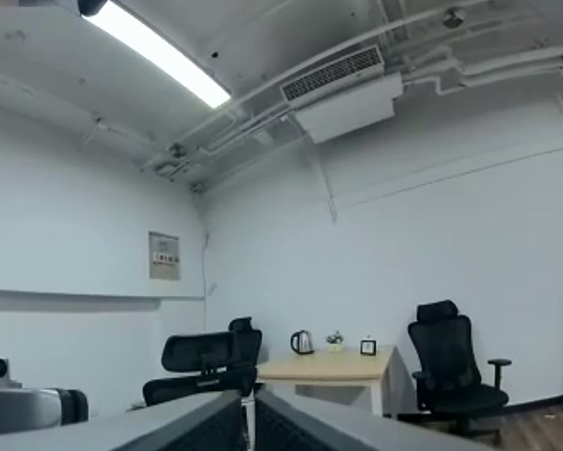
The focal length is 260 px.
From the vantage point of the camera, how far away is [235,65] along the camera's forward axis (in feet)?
7.592

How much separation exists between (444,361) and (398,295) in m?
0.679

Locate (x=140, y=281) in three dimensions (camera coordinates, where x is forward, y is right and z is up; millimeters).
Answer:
(2382, -1474, -562)

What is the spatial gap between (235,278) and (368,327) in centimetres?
161.2

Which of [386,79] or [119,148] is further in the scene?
[119,148]

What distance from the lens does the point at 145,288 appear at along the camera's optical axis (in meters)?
2.412

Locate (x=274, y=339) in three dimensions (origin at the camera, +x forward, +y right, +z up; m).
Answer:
(2.578, -0.050, -1.216)

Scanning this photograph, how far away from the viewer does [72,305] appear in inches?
67.11

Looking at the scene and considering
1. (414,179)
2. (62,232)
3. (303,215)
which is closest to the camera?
(62,232)

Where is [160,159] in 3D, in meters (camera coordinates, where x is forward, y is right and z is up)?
(2.773, -1.370, 0.807)

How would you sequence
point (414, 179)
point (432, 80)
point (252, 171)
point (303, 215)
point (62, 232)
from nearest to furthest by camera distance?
point (62, 232), point (432, 80), point (414, 179), point (303, 215), point (252, 171)

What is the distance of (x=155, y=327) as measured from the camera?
2.399 metres

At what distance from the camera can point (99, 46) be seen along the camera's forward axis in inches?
63.69

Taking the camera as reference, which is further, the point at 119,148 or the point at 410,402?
the point at 119,148

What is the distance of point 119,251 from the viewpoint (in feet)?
7.442

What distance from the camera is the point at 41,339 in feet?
4.512

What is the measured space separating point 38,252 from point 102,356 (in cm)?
110.3

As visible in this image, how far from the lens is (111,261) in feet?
7.055

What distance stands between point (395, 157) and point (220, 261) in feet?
7.629

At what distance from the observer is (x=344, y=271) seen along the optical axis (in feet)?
8.049

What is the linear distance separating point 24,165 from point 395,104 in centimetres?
360.9

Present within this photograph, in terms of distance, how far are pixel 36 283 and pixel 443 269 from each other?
11.129 ft

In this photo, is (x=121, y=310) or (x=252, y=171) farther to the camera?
(x=252, y=171)
